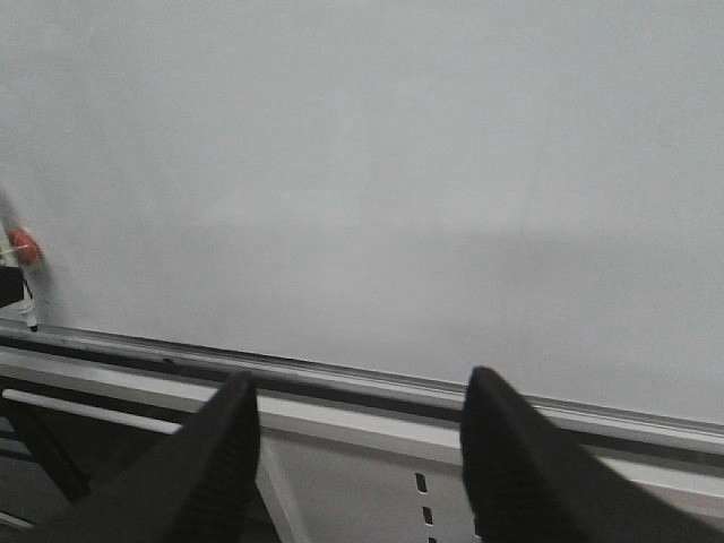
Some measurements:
Any board in view?
Answer: yes
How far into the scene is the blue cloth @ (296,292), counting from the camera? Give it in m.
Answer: blue cloth not found
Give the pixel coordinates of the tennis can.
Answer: no tennis can in view
